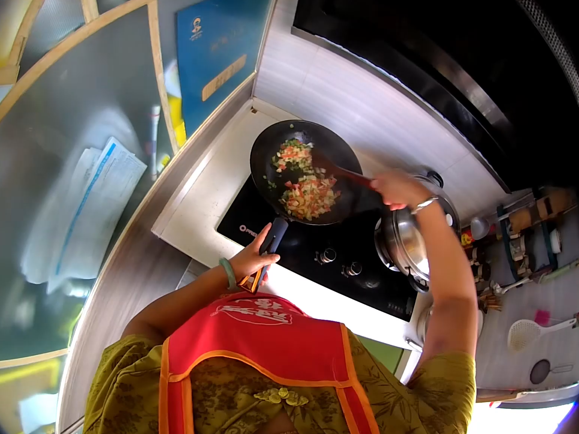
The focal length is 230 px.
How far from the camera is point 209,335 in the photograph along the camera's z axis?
207 millimetres

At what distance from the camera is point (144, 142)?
36.7cm

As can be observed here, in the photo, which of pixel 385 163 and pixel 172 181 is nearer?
pixel 172 181

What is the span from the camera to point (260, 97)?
2.644ft

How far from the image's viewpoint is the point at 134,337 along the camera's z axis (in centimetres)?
22.6

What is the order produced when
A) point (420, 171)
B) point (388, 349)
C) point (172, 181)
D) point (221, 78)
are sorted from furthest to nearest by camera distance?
point (388, 349) → point (420, 171) → point (172, 181) → point (221, 78)

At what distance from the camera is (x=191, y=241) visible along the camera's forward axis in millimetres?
631

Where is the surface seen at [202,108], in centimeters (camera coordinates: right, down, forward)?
(-27.3, -34.2, 63.8)

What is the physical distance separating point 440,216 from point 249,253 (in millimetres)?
359

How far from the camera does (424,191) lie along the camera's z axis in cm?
34.0

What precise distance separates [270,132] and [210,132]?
18.3 centimetres

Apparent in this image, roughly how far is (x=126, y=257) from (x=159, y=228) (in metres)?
0.145

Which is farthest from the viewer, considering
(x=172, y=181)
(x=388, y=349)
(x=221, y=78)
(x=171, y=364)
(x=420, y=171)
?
(x=388, y=349)

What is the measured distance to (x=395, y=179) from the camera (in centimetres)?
39.5

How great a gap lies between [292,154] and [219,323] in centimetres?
57.5

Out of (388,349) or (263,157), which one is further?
(388,349)

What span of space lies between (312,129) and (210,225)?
1.437ft

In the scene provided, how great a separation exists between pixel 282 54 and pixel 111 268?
77.3 cm

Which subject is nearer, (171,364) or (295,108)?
(171,364)

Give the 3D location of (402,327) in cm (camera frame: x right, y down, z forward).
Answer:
(42.9, 42.1, 72.8)

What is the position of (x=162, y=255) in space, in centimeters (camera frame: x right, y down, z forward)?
(-44.9, 14.0, 72.6)

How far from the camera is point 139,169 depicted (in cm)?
37.4

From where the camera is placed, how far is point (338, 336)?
0.265 m
